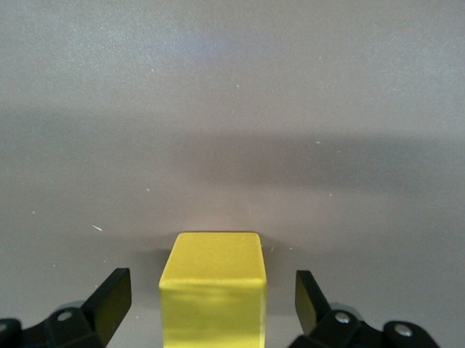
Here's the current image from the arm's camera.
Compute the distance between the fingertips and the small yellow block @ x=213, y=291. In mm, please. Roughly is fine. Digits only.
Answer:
37
